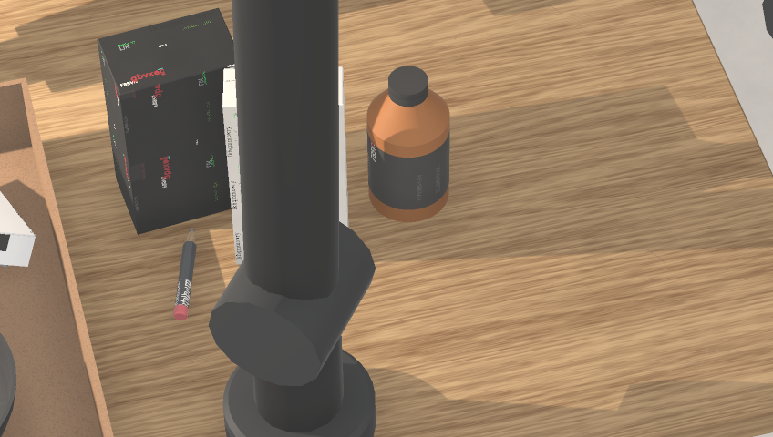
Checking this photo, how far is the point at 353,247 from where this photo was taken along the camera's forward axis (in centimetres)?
176.6

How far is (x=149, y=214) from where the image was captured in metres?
1.99

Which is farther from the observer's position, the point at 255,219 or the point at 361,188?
the point at 361,188

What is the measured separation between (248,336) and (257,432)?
118 mm

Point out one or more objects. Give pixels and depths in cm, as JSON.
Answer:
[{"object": "box", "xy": [169, 117], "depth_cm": 192.1}]

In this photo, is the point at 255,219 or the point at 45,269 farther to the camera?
the point at 45,269

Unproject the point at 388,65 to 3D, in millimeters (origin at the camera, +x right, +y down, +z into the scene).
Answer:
(2, -126, 2122)

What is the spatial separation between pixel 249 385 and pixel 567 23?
0.47 metres

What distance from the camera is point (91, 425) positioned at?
1.89 m

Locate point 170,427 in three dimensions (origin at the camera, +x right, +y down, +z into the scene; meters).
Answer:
(-0.157, 0.152, 1.888)

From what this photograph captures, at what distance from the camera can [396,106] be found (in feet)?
6.37

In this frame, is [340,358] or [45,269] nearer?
[340,358]

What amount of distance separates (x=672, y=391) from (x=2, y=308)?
507 millimetres

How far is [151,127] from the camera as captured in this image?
6.309ft

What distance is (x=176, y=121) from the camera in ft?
6.32

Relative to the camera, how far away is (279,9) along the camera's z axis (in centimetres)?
151.3

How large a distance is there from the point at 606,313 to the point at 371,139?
22.1 cm

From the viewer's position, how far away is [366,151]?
2.06 m
